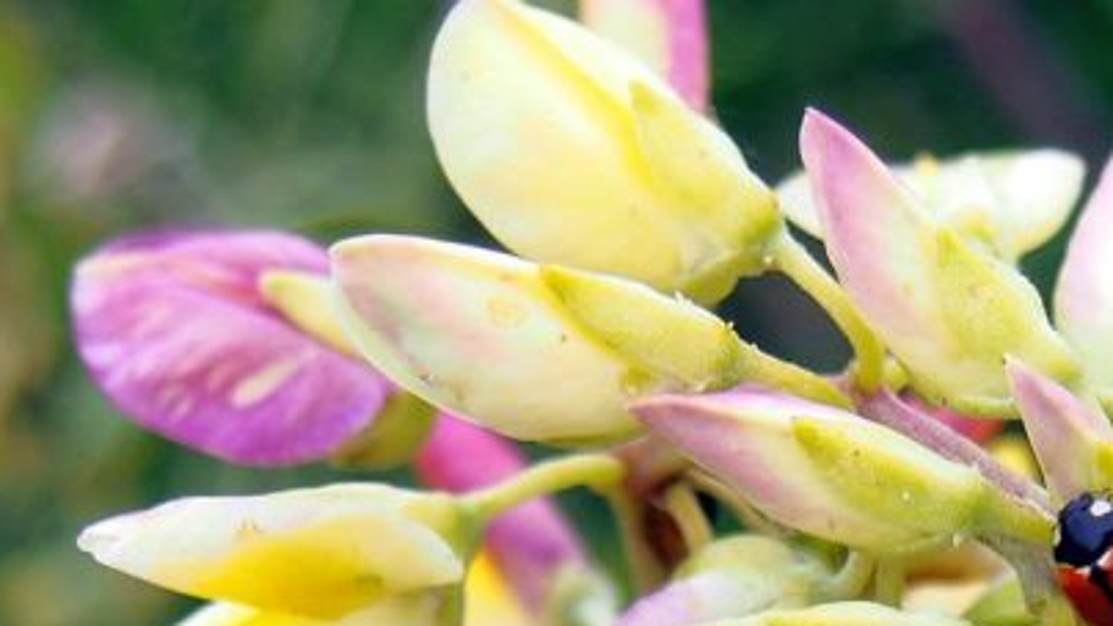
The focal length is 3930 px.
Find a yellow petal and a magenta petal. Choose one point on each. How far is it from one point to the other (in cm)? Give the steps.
Yellow petal: at (282, 547), depth ≈ 14.3 cm
Magenta petal: at (219, 346), depth ≈ 15.0 cm
Gap across the image ≈ 0.8 cm
Depth gap = 15.0 − 14.3 = 0.7 cm
Distance = √(gap across the image² + depth gap²) = √(0.8² + 0.7²) = 1.1 cm
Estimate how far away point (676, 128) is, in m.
0.142
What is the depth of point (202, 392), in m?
0.150
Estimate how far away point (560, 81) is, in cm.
14.3
